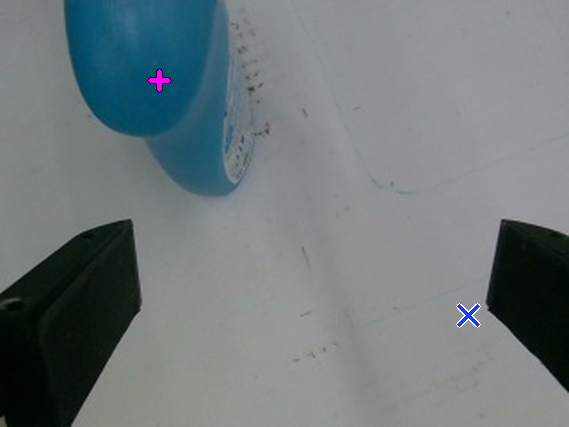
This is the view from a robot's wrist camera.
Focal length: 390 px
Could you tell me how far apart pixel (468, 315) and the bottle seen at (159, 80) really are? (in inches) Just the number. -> 10
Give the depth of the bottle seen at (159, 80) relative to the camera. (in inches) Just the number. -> 5
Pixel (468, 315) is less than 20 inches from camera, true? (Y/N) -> Y
